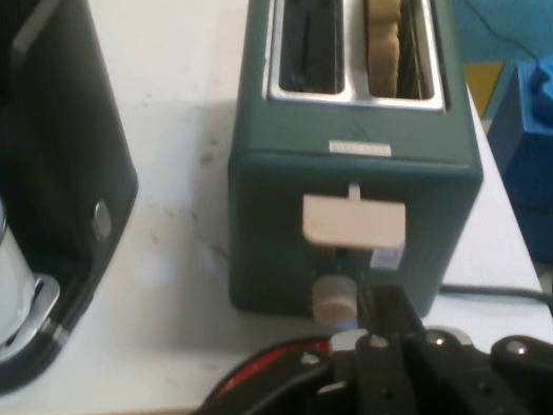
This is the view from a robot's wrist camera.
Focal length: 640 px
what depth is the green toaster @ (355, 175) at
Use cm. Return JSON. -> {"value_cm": 31.1}
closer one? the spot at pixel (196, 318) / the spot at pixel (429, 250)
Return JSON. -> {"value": "spot at pixel (429, 250)"}
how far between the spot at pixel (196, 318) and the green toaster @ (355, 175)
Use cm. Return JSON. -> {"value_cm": 17.2}
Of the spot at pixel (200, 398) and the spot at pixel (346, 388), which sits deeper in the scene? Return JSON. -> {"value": "spot at pixel (200, 398)"}
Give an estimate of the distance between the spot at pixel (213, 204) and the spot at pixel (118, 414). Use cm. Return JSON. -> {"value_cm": 17.5}
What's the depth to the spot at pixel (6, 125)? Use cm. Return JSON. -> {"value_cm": 32.5}
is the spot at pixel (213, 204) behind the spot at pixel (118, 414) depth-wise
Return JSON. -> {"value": true}
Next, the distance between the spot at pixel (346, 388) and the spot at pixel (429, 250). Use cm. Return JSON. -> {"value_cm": 23.1}
